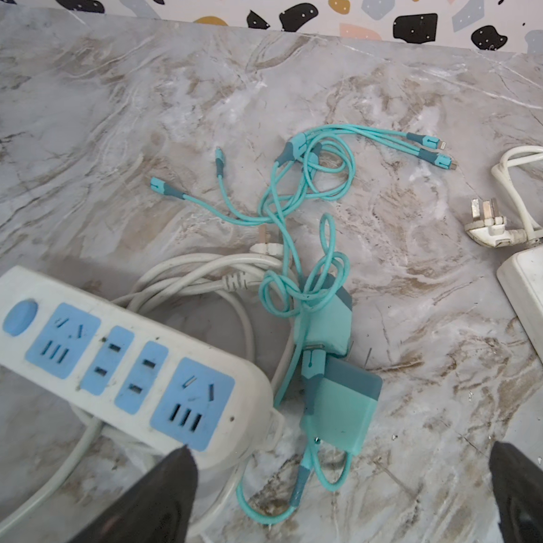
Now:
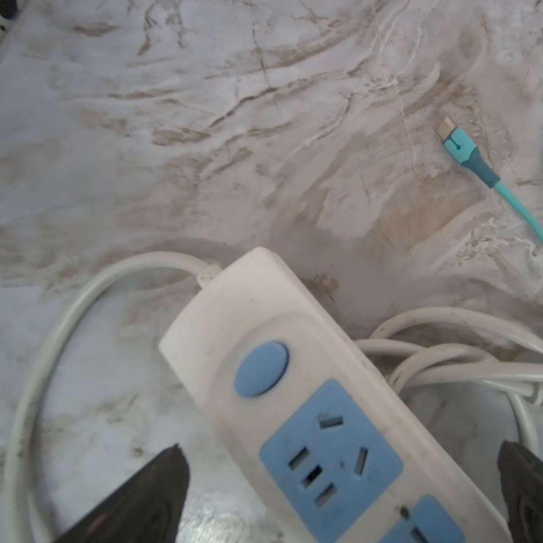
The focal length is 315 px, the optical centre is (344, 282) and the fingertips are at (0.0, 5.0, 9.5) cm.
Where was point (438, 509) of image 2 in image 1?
[120, 329]
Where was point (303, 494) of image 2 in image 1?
[51, 362]
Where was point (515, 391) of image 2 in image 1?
[215, 289]
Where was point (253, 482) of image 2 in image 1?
[23, 371]
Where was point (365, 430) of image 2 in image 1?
[80, 316]
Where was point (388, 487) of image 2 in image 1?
[95, 334]
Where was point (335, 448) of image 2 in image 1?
[65, 332]
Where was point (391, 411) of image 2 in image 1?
[93, 302]
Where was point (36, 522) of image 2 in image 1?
out of view
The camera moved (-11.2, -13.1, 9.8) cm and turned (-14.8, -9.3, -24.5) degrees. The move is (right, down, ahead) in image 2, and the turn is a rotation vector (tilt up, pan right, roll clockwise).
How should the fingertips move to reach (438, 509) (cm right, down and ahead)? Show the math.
Same point in image 1: (120, 329)
Lens distortion: small
With the camera's turn undone = (120, 329) rotated by (14.8, 9.3, 24.5) degrees = (200, 168)
Shift in y = 168 - 509 = -341 px
Pixels from centre = 168 - 282 = -114 px
Depth = (focal length × move down - pixels from centre × move ahead) / shift = (315 × (-13.1) - (-114) × 9.8) / (-341) = (-4126.5 - (-1117.2)) / (-341) = -3009.3 / (-341) = 8.8 cm
Right of the camera ≈ 2.6 cm
Down from the camera ≈ 5.9 cm
Offset = (right, down, depth) - fingertips = (2.6, 5.9, 8.8) - (0.0, 5.0, 9.5) = (2.6, 0.9, -0.7) cm
Would closing now pinch that exact spot? maybe
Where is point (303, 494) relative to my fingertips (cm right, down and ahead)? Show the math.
Same point in image 1: (51, 362)
Lens distortion: small
With the camera's turn undone = (51, 362) rotated by (14.8, 9.3, 24.5) degrees = (140, 173)
Shift in y = 173 - 494 = -321 px
Pixels from centre = 173 - 282 = -109 px
Depth = (focal length × move down - pixels from centre × move ahead) / shift = (315 × (-13.1) - (-109) × 9.8) / (-321) = (-4126.5 - (-1068.2)) / (-321) = -3058.3 / (-321) = 9.5 cm
Right of the camera ≈ -1.2 cm
Down from the camera ≈ 6.0 cm
Offset = (right, down, depth) - fingertips = (-1.2, 6.0, 9.5) - (0.0, 5.0, 9.5) = (-1.2, 1.0, 0.0) cm
Would closing now pinch that exact spot? yes
